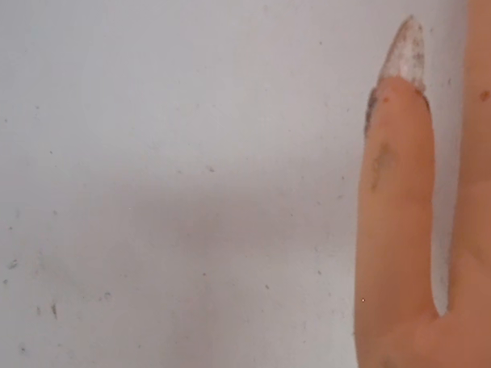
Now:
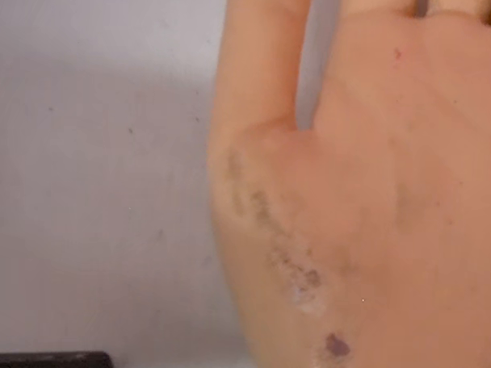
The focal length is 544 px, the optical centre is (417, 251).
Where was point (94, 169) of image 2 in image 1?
[247, 322]
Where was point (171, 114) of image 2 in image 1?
[301, 269]
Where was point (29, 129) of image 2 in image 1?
[194, 292]
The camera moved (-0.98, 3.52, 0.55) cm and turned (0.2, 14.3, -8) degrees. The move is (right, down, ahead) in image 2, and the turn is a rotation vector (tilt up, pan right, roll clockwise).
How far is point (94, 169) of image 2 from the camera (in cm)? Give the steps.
Same point in image 1: (247, 322)
Lens distortion: small, but non-square pixels can throw off triangulation
Depth: about 16.5 cm
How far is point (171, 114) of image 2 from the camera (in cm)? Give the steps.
Same point in image 1: (301, 269)
Lens distortion: small, but non-square pixels can throw off triangulation
Depth: about 15.9 cm
